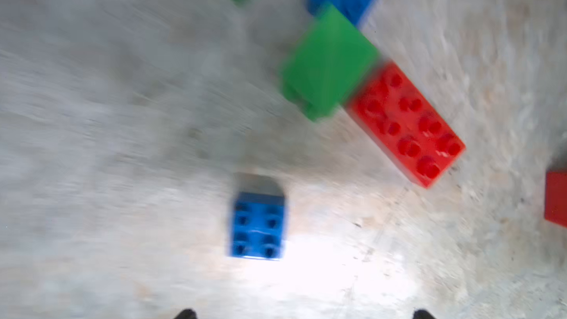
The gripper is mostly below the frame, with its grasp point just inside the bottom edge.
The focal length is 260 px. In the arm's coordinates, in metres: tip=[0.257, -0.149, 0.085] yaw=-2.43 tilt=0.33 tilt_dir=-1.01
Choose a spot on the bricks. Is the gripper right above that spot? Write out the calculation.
Bricks: at (329, 63)
Where the gripper would land: (297, 234)
Offset right in the image ≈ 0.015 m
Offset up in the image ≈ 0.093 m
Image right, in the arm's axes = (cos(yaw), sin(yaw)) = (cos(-2.43), sin(-2.43)) = (-0.757, -0.653)
Image up, in the arm's axes = (-sin(yaw), cos(yaw)) = (0.653, -0.757)
Move = offset right × image right + offset up × image up = 0.015 × (-0.757, -0.653) + 0.093 × (0.653, -0.757) = (0.049, -0.080) m
New position = tip + move = (0.257, -0.149) + (0.049, -0.080) = (0.306, -0.229) m
Length of the move = √(0.049² + (-0.080)²) = 0.094 m
Lined up (within 0.02 m)? 0.094 ≥ 0.02, so no
